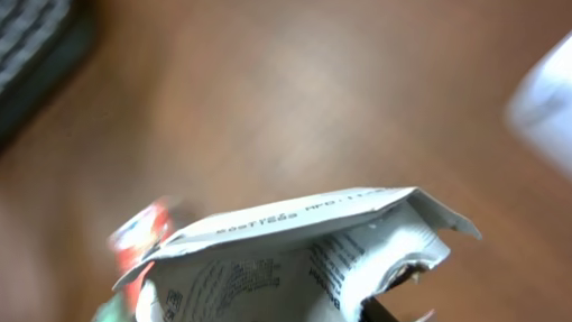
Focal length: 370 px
(1) Ranking the spot at pixel column 335, row 6 and the spot at pixel column 550, row 2 by distance from the camera, which comes out farther? Reply in plain English.
Solution: The spot at pixel column 335, row 6 is the more distant one.
(2) Ranking the spot at pixel column 209, row 156 and the spot at pixel column 82, row 72 by distance from the camera, which comes out farther? Reply in plain English.
Solution: The spot at pixel column 82, row 72 is the more distant one.
(3) Ranking the spot at pixel column 556, row 69 and the spot at pixel column 107, row 113 by distance from the camera, which comes out farther? Reply in plain English.
Solution: The spot at pixel column 107, row 113 is the more distant one.
(4) Estimate depth: the spot at pixel column 136, row 70. A rough figure will do. Reply in plain English.
Solution: 0.39 m or so.
(5) Straight-line distance, the spot at pixel column 136, row 70 to the spot at pixel column 556, row 69? A rough figure will do. Reply in plain English.
Solution: Around 0.36 m, point to point.
(6) Please give distance of the spot at pixel column 82, row 72 from the spot at pixel column 209, row 156. A rough figure will do. Reply in plain English.
Solution: I get 0.23 m.
